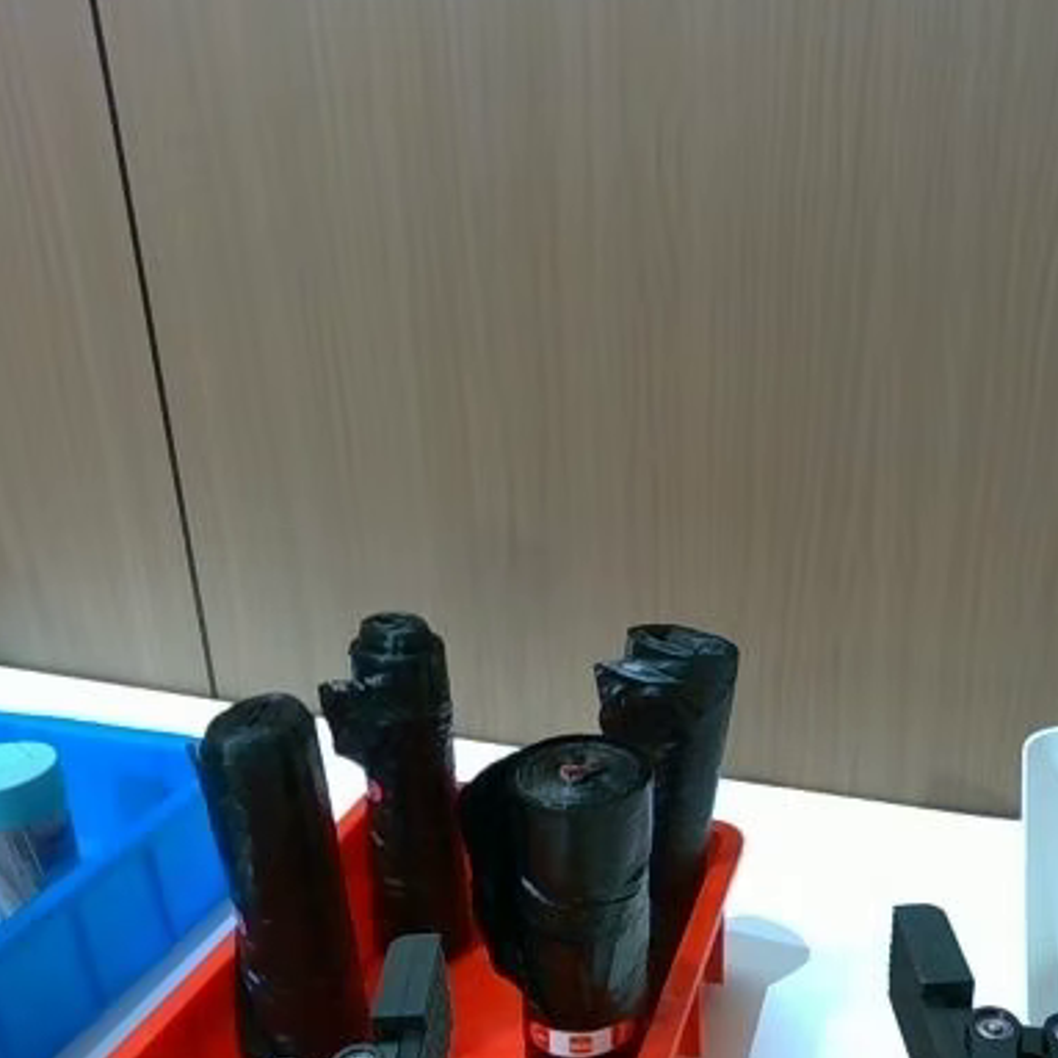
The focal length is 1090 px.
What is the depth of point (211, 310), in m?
0.656
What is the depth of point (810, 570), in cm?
59.8
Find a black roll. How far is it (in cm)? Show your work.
Position in the image: (302, 1004)
Edges: (230, 890), (339, 873)
Size in pixels = √((339 − 230)² + (890 − 873)²) = 110 px
Physical size ≈ 3.7 cm
Distance = focal length × physical size / size in pixels = 1090 × 3.7 / 110 = 36.7 cm
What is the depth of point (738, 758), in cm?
65.4
